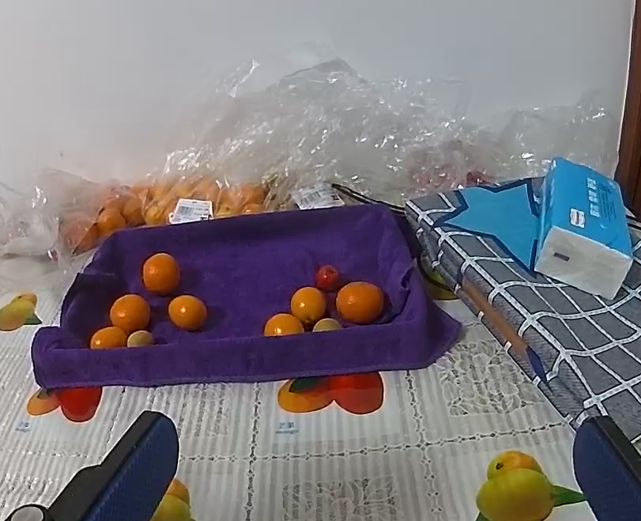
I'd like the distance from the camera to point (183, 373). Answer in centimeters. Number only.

38.7

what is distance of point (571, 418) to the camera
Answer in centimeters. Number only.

31.1

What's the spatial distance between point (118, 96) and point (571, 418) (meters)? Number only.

0.670

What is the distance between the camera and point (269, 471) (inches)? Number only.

12.6

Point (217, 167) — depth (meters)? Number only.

0.639

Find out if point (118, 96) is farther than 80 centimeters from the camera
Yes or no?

no

